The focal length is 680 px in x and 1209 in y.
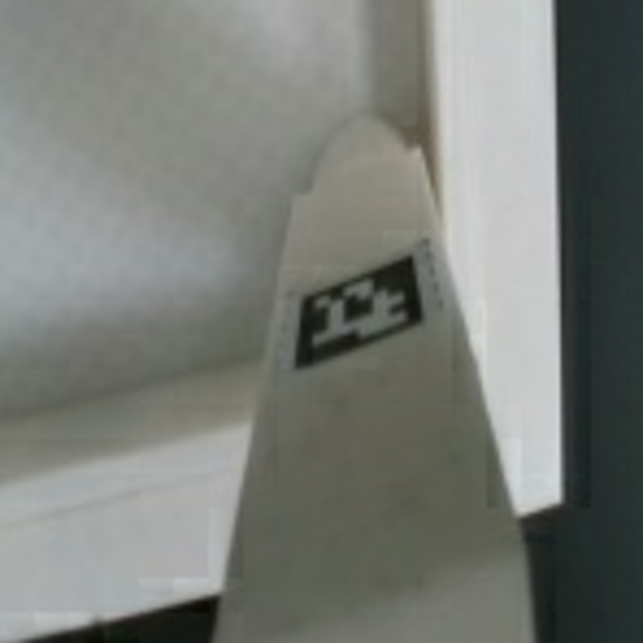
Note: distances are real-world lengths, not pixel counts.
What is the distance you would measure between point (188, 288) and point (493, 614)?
14.4cm

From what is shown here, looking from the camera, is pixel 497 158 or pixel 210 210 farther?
pixel 210 210

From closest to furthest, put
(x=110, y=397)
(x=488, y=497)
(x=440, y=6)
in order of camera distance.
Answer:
(x=488, y=497)
(x=440, y=6)
(x=110, y=397)

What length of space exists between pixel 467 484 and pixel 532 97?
3.87 inches

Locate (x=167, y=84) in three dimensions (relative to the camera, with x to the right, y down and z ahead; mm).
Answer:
(-41, -36, 186)

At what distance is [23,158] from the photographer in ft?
0.628

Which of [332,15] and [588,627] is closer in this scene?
[332,15]

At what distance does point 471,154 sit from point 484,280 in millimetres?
18

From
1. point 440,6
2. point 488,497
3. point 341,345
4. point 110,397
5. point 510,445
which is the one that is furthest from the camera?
point 110,397

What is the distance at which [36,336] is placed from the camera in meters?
0.201

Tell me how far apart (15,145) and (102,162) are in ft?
0.076

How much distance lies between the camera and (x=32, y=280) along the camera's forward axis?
0.198m

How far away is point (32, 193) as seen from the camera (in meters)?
0.193

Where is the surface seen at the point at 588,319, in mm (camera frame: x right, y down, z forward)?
(78, 0, 197)

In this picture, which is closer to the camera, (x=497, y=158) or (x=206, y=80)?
(x=497, y=158)

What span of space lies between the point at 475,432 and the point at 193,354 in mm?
133

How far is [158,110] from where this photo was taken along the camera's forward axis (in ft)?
0.616

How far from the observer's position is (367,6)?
0.592ft

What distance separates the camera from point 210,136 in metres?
0.189

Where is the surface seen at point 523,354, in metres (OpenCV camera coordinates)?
(0.051, 0.005, 0.170)

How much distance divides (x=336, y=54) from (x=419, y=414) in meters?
0.109

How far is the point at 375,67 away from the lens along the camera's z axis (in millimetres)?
183

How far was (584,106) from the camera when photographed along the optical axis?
185 mm
